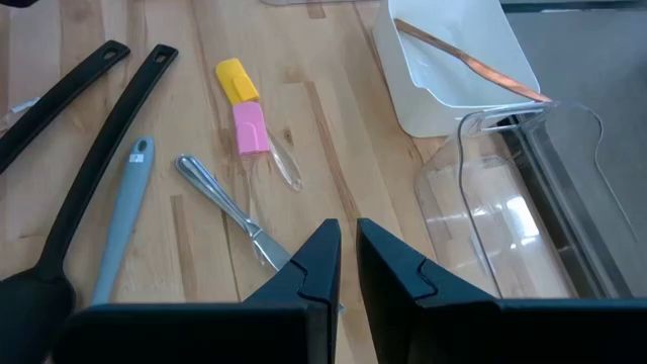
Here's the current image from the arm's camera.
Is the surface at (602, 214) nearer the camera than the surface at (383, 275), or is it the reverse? the surface at (383, 275)
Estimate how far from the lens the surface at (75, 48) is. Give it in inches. around 13.6 in
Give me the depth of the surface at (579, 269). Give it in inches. around 14.4 in
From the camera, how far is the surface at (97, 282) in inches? around 10.6 in
